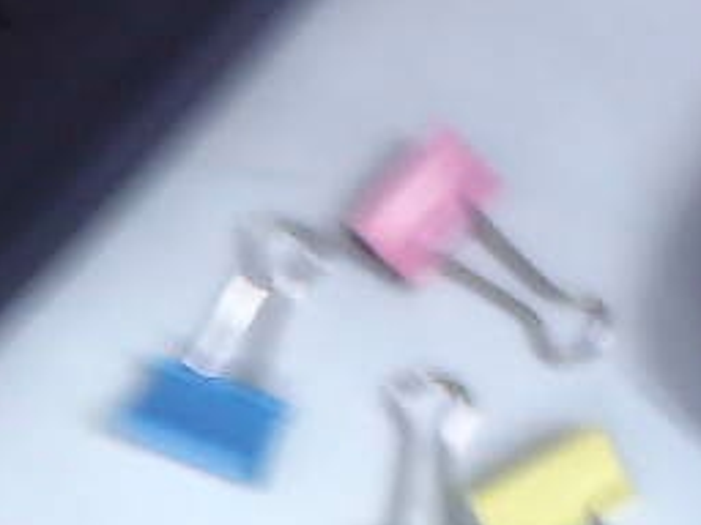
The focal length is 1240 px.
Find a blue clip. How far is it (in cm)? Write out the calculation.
Location: (198, 408)
Endpoints: (186, 461), (282, 222)
Span in the image = √((282 − 186)² + (461 − 222)²) = 258 px
True span ≈ 4.9 cm
Distance = focal length × true span ÷ span in the image = 1240 × 4.9 ÷ 258 = 23.6 cm
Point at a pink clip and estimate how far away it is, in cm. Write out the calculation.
Location: (423, 203)
Endpoints: (377, 256), (475, 157)
Span in the image = √((475 − 377)² + (256 − 157)²) = 139 px
True span ≈ 2.6 cm
Distance = focal length × true span ÷ span in the image = 1240 × 2.6 ÷ 139 = 23.2 cm
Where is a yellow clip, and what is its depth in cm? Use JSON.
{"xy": [546, 501], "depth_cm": 21.0}
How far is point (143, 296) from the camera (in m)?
0.229
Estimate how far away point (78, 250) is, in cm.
22.9
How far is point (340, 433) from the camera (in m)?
0.221
